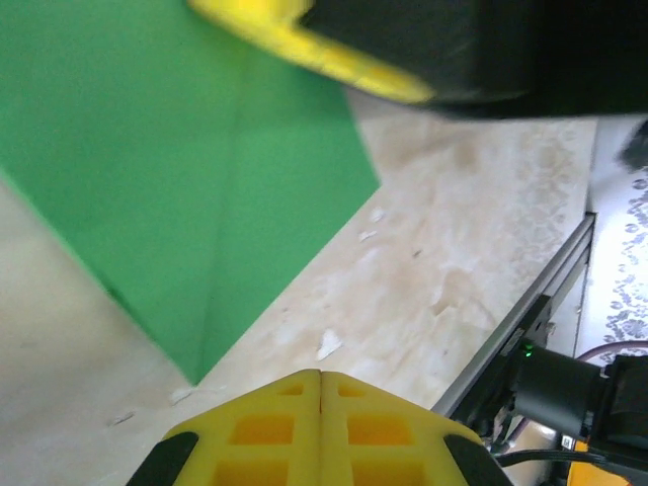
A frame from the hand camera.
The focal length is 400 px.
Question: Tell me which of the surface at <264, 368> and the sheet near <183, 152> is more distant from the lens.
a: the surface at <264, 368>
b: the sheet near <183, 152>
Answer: a

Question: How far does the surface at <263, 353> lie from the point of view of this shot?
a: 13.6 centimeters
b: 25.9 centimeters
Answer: a

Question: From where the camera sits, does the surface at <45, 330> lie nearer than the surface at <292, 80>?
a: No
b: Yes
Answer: b

